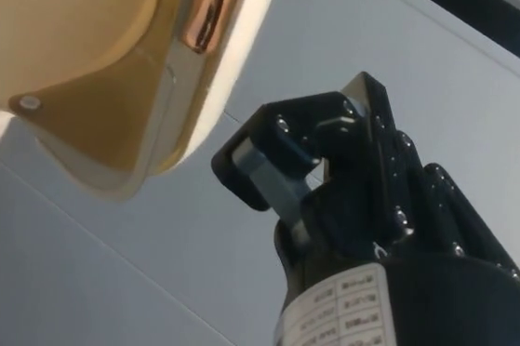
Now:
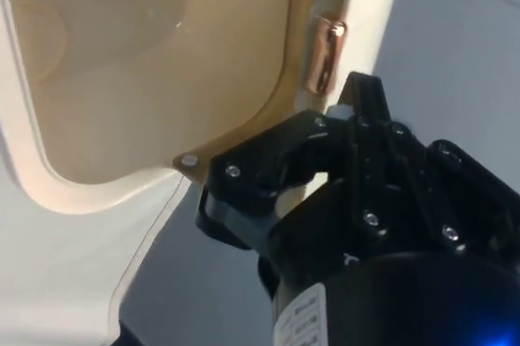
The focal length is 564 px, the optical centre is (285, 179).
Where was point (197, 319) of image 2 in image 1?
[1, 277]
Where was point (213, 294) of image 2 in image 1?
[20, 249]
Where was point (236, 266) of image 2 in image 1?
[48, 218]
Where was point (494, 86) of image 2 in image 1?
[320, 42]
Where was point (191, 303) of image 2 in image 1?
out of view
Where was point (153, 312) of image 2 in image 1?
out of view
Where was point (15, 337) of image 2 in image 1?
out of view
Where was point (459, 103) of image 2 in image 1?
[288, 56]
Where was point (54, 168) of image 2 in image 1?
out of view
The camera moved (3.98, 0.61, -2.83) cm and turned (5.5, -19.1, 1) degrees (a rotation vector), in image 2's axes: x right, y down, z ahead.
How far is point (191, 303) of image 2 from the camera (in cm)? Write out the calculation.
Same point in image 1: out of view, so can't triangulate
Depth ~ 157.8 cm
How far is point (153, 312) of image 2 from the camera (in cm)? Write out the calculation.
Same point in image 1: out of view, so can't triangulate
Depth ~ 164.6 cm
